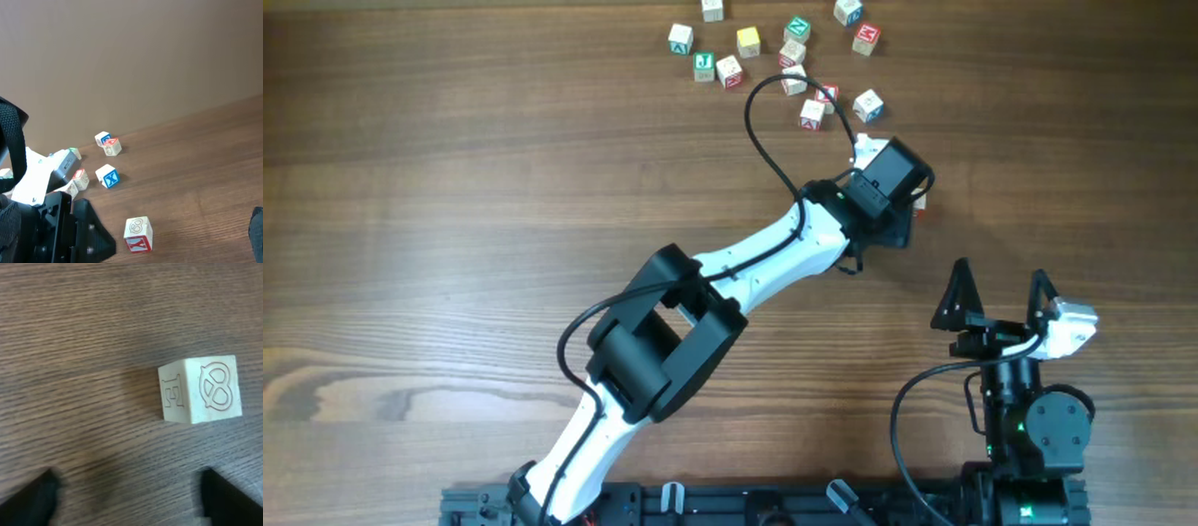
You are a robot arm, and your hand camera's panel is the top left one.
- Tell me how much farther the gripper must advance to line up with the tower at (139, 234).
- About 5.3 in.
